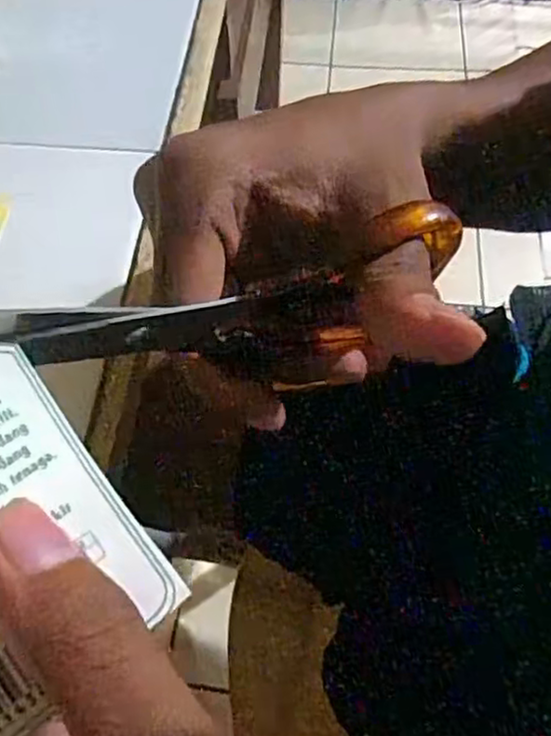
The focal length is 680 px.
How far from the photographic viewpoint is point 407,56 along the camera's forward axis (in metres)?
1.461

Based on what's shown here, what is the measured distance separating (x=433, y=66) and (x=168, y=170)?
1449 mm

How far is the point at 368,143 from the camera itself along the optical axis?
19.8 cm

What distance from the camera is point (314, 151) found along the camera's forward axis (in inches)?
7.48

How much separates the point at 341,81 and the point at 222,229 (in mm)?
1373

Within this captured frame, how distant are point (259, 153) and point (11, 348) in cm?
8.9

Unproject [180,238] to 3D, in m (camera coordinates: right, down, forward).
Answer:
(-0.027, -0.037, 0.186)

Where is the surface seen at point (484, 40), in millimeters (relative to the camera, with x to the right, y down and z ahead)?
(453, -723, 1471)

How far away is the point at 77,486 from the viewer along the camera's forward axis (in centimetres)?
14.0

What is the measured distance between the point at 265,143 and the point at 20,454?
0.108m

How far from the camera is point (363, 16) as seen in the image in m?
1.521

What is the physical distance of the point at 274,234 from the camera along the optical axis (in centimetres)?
18.7

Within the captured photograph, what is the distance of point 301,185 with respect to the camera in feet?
0.610

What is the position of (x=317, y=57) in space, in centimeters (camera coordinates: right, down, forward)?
(8.9, -68.9, 144.8)

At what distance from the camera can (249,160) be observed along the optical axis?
0.183 m

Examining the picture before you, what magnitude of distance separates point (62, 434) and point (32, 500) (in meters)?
0.014

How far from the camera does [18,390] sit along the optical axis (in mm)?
138
